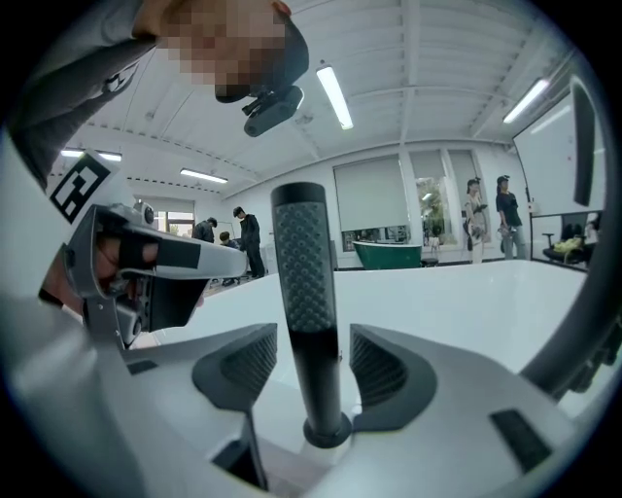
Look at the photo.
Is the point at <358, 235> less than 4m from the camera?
Yes
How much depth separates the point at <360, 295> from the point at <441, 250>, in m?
1.97m
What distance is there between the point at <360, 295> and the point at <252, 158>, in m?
3.65m
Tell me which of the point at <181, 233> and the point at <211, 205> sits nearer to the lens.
The point at <181, 233>
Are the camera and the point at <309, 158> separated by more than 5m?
No
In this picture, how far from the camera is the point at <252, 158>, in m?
2.87m
